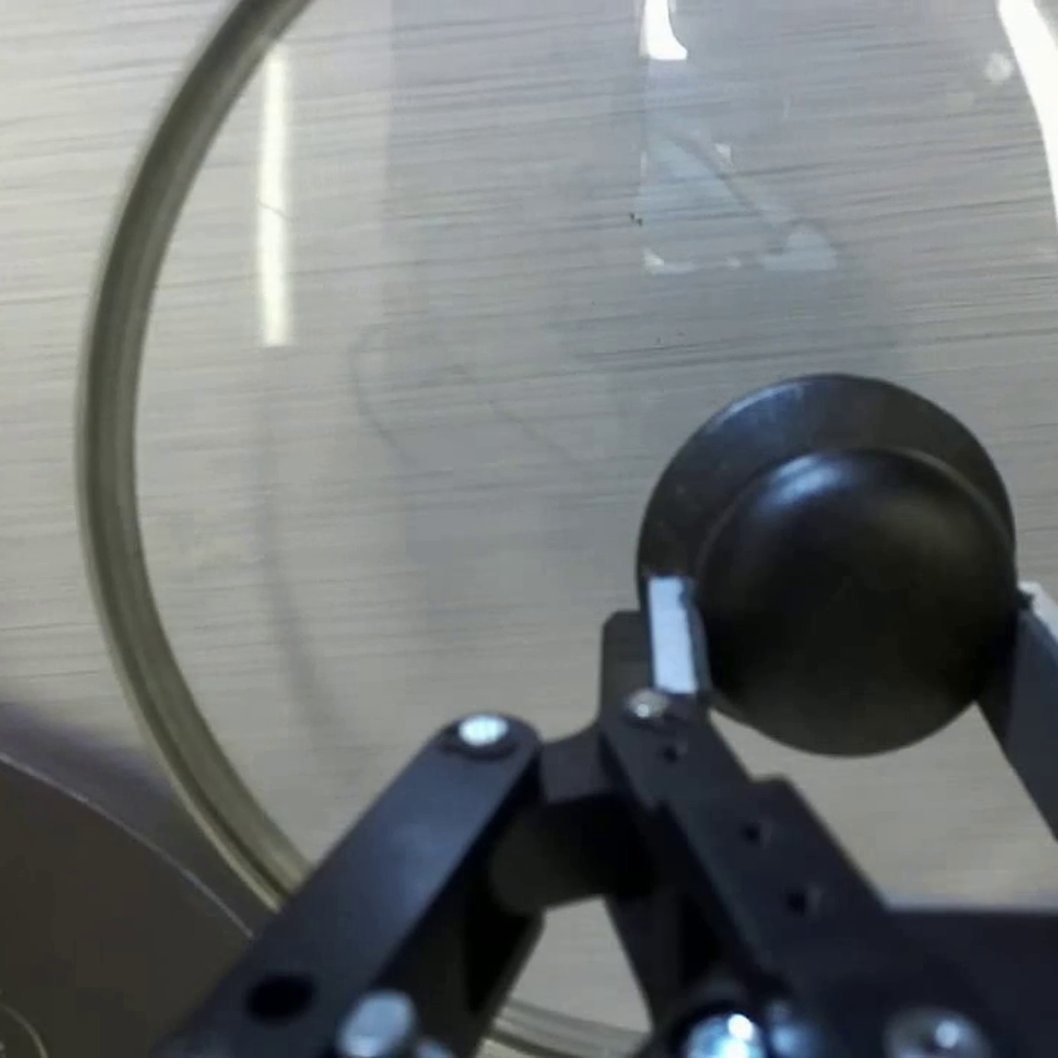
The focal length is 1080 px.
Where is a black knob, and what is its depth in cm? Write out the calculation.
Pixel: (860, 588)
Edge pixels: (738, 401), (944, 724)
Span in the image = √((944 − 738)² + (724 − 401)²) = 383 px
Actual span ≈ 5.7 cm
Distance from the camera = focal length × actual span ÷ span in the image = 1080 × 5.7 ÷ 383 = 16.1 cm
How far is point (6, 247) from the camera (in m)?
0.29
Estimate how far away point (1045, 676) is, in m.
0.15
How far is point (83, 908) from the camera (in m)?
0.33
